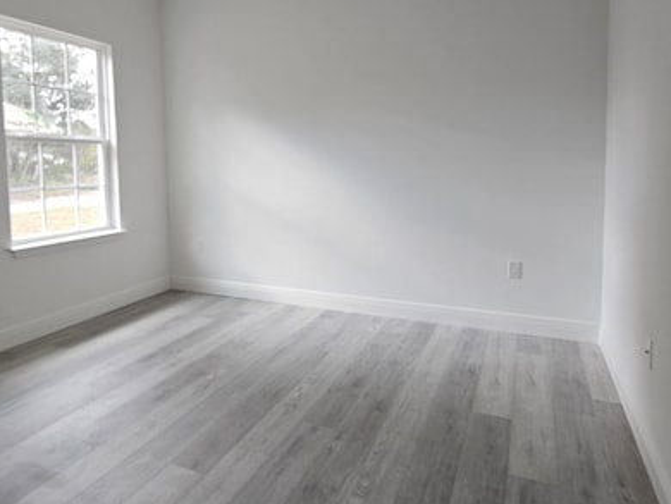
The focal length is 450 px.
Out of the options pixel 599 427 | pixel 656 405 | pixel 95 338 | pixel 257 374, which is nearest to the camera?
pixel 656 405

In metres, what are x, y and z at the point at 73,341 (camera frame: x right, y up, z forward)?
(-1.82, -0.60, 3.12)

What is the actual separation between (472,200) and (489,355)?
104cm

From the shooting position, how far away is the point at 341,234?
3.64m

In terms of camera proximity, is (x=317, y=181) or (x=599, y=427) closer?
(x=599, y=427)

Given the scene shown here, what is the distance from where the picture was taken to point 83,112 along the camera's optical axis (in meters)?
3.40

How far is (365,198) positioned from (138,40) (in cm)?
247

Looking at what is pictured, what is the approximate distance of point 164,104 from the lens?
13.2 feet

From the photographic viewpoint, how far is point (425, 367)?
2796 millimetres

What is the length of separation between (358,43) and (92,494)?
10.3 ft

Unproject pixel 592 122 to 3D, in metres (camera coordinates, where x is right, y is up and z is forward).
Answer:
(1.64, 0.84, 2.85)

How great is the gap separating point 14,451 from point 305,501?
50.6 inches

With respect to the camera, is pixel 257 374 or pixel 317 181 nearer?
pixel 257 374

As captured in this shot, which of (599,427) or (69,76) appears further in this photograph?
(69,76)

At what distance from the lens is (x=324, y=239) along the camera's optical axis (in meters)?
3.71

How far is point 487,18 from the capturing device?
2927mm

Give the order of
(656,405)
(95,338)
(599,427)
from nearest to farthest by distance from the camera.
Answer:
(656,405) → (599,427) → (95,338)

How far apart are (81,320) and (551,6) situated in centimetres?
405

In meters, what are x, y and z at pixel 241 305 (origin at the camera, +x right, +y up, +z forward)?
(-0.82, -0.43, 3.92)

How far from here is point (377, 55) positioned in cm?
325

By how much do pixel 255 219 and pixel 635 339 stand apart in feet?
9.23

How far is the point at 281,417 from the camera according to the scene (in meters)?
2.27

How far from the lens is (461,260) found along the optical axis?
3.31m
